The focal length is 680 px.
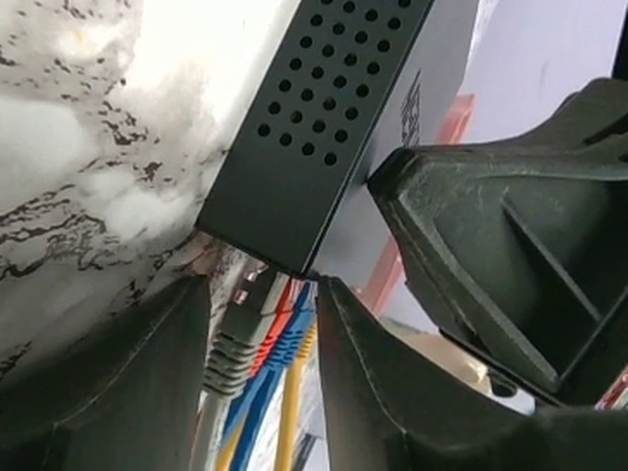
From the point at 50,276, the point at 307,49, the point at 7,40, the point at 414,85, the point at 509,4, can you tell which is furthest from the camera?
the point at 509,4

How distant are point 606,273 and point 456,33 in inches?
3.13

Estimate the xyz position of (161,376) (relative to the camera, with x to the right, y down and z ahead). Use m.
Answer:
(-0.024, 0.022, 0.107)

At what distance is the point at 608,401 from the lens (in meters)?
0.186

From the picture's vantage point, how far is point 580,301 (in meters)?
0.187

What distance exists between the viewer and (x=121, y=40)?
0.272 feet

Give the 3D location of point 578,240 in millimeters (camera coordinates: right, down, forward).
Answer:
(75, 1, 196)

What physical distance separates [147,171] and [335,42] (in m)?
0.052

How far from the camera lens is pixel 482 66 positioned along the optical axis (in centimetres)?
70.2

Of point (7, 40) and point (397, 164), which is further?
point (397, 164)

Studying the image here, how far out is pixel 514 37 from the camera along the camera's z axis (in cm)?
69.2

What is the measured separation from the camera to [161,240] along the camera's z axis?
124 mm

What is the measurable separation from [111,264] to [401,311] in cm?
64.1

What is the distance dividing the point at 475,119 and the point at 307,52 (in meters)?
0.605

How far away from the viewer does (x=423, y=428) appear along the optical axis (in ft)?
0.240

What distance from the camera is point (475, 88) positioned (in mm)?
707

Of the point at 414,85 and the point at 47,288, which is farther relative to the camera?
the point at 414,85

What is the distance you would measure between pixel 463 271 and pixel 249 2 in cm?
8.5

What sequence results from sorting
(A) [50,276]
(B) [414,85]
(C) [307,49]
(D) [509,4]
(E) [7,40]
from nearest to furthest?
(E) [7,40], (A) [50,276], (C) [307,49], (B) [414,85], (D) [509,4]

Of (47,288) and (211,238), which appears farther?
(211,238)

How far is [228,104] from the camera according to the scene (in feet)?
0.411

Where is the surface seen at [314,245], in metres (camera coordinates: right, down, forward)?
(0.000, 0.002, 0.133)

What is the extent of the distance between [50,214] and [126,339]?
2.5 cm
